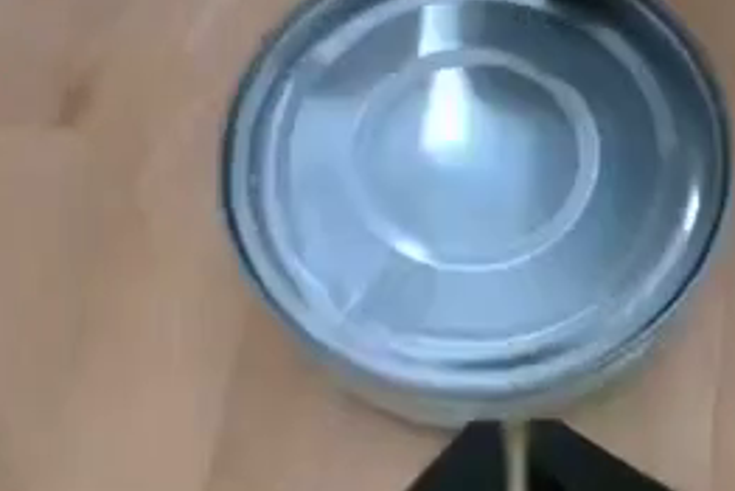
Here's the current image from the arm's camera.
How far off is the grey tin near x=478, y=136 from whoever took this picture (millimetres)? Close to 154 millimetres.
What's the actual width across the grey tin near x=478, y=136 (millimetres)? I'd say 83 millimetres.
